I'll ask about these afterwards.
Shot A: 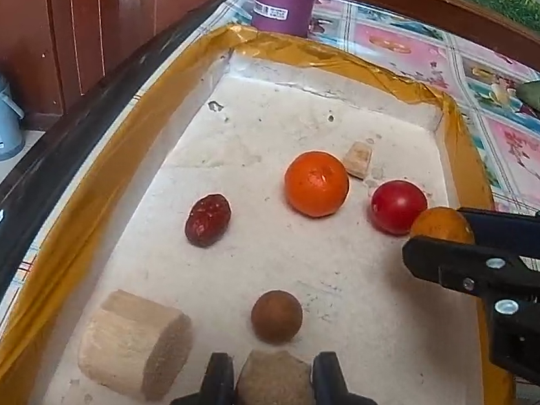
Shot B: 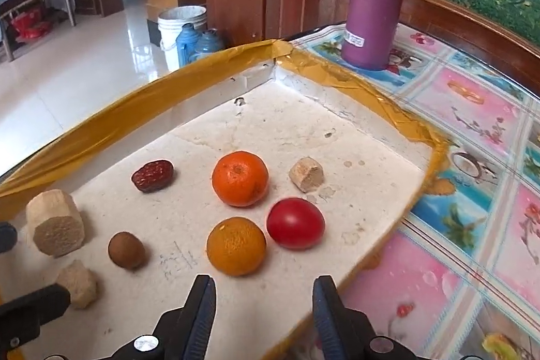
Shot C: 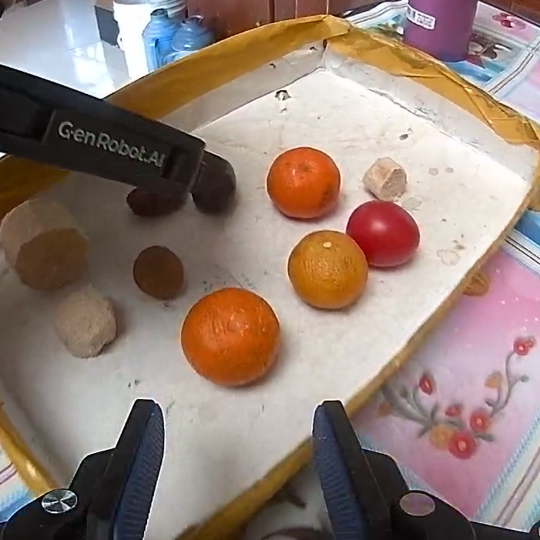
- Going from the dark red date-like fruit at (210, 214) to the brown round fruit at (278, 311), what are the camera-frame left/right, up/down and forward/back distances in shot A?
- Right 3.2cm, down 4.2cm, back 3.1cm
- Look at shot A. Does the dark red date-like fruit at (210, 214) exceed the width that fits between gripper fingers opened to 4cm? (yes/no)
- No
